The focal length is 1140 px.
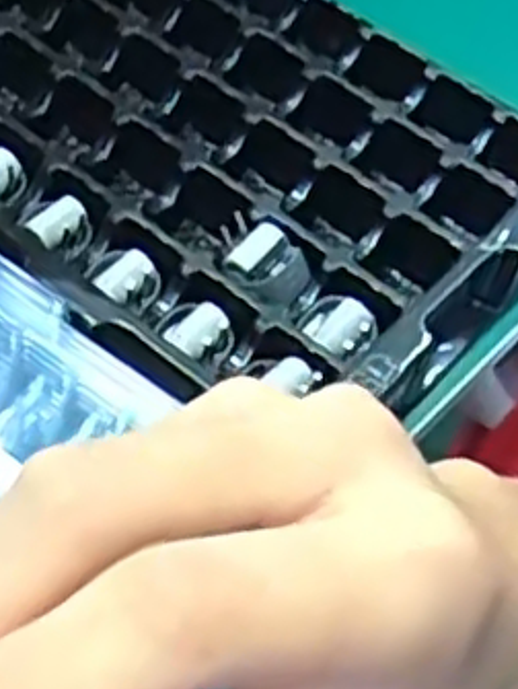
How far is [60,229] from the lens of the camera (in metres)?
0.390

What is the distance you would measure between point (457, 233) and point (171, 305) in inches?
5.19

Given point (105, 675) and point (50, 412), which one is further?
point (50, 412)

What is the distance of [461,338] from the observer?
43.9 cm

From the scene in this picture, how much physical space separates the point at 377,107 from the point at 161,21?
10.5cm

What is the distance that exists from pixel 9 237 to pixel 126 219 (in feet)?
0.140

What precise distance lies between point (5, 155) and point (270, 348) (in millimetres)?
119

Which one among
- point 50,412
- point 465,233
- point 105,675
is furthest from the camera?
point 465,233

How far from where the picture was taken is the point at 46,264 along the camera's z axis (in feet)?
1.240

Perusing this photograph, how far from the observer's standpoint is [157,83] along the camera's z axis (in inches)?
18.35

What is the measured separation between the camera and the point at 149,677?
13.8cm

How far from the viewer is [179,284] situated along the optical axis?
39.0cm

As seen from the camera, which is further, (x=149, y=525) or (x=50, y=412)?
(x=50, y=412)

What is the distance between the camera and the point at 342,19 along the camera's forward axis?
1.605ft

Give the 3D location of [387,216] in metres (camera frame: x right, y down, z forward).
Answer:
(0.046, -0.046, 0.424)

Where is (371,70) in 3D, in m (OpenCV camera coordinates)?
(0.045, -0.112, 0.484)

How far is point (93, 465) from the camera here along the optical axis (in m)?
0.156

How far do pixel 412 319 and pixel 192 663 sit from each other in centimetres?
25.6

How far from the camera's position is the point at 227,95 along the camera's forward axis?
450 mm

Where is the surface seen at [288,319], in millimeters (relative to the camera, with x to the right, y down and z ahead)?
(10, -8, 389)

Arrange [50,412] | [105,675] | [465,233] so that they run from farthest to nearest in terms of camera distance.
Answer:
[465,233], [50,412], [105,675]

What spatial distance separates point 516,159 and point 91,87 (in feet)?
0.563
